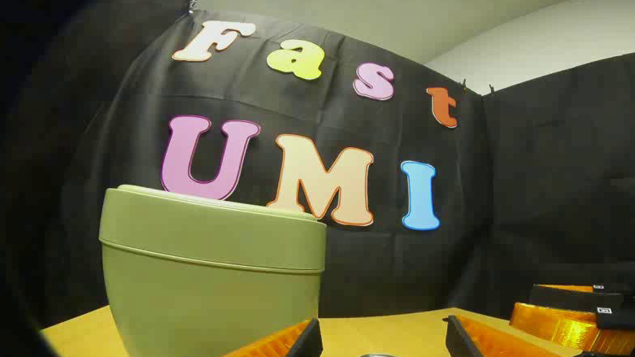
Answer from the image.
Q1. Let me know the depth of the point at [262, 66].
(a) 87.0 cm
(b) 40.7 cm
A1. a

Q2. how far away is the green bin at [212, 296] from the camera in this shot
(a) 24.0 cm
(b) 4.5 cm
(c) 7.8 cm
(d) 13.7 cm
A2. d

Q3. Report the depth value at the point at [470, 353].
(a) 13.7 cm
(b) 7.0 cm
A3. b

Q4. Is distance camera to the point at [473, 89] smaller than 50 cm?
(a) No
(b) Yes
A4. a

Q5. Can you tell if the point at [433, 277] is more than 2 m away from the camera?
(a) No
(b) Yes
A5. a

